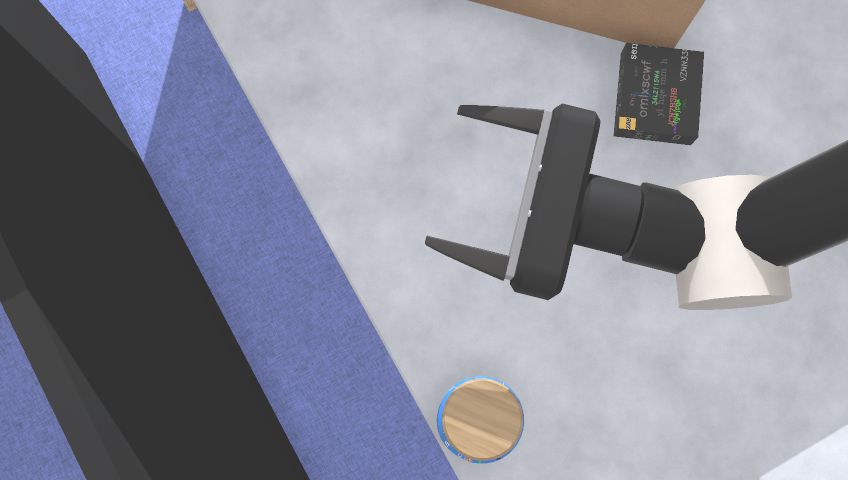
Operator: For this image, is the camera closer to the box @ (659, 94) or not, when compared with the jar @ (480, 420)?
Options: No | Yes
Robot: No
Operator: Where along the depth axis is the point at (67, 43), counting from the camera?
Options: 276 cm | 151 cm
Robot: 151 cm
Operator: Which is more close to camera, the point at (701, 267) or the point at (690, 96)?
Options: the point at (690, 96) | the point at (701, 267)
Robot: the point at (701, 267)
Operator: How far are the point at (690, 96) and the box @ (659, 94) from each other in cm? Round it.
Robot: 3 cm
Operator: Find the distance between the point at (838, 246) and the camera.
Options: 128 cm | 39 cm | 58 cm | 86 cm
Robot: 86 cm
